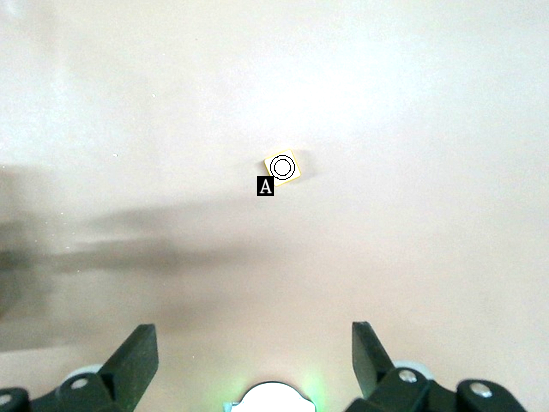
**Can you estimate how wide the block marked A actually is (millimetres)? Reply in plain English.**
To grasp the block marked A, the gripper must open about 53 mm.

